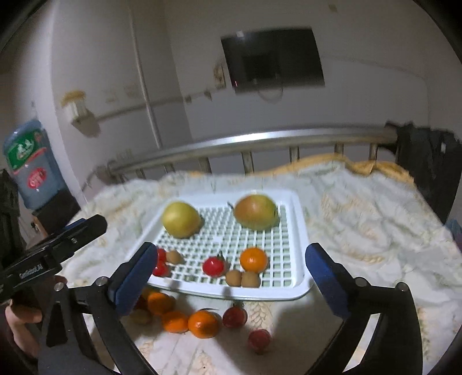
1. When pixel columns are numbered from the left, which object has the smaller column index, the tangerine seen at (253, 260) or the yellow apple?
The yellow apple.
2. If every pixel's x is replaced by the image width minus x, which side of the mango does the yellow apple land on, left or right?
Right.
